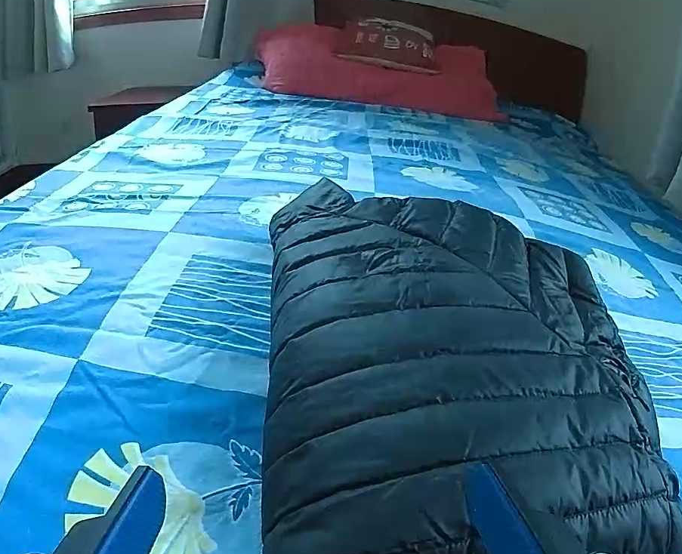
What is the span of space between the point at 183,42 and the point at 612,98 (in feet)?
5.610

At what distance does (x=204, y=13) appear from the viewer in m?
1.595

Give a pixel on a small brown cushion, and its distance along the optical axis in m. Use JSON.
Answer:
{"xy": [393, 43], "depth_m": 1.409}

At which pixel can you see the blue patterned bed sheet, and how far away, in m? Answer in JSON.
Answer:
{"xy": [34, 389], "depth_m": 0.290}

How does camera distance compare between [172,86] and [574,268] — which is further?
[172,86]

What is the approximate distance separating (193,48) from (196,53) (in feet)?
0.084

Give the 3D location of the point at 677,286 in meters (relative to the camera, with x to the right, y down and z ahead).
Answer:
(0.554, -0.009, 0.616)

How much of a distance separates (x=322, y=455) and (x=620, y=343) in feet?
0.817

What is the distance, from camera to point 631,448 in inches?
8.01

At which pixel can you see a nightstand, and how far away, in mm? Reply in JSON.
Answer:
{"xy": [132, 106], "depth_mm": 1570}

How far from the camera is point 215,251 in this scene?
0.491 meters

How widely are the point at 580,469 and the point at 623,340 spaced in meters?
0.352

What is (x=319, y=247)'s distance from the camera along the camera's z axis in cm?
37.4

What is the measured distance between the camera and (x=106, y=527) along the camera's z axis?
0.075 metres

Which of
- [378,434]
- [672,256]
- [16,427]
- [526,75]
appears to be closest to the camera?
[378,434]

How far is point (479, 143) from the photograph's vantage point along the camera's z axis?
110.3 centimetres

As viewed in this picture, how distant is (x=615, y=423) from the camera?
0.214 meters

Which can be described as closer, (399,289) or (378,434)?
(378,434)

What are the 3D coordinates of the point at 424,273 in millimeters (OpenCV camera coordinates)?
(58, -3, 319)

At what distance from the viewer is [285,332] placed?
29.8cm
